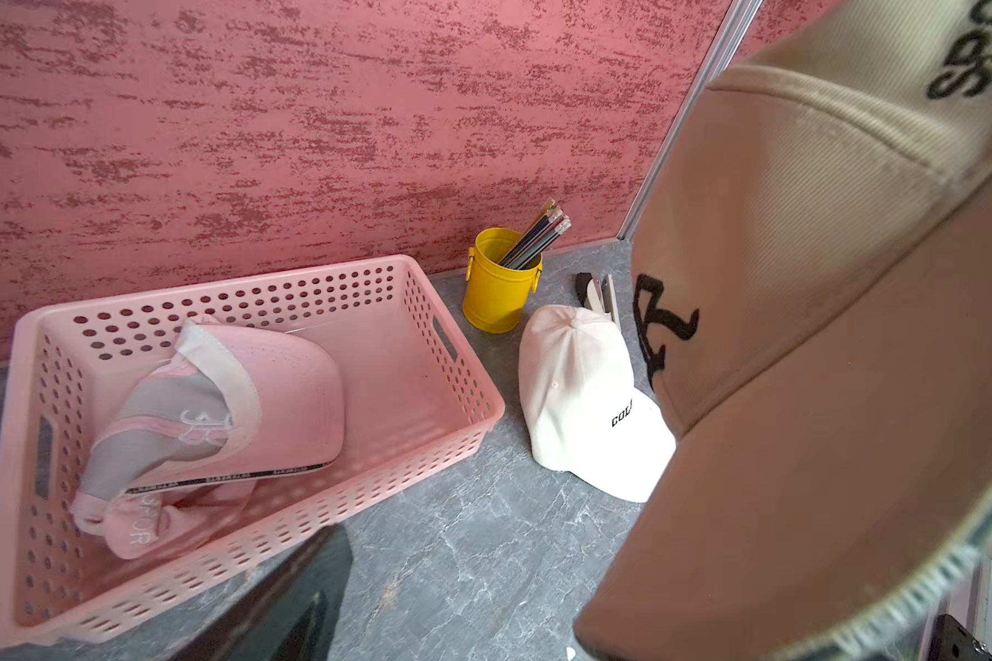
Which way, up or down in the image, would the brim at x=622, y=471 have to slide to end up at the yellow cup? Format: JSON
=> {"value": "up"}
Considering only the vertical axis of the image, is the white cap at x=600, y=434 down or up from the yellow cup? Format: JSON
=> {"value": "down"}
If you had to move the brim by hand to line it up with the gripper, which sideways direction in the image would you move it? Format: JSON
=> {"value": "left"}
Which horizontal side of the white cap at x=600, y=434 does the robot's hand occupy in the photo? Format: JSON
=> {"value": "left"}
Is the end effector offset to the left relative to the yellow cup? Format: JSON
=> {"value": false}
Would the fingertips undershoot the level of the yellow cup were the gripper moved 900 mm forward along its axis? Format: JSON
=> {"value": false}
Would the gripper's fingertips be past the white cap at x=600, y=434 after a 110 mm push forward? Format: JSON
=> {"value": false}
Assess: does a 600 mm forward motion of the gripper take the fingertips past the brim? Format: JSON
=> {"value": true}
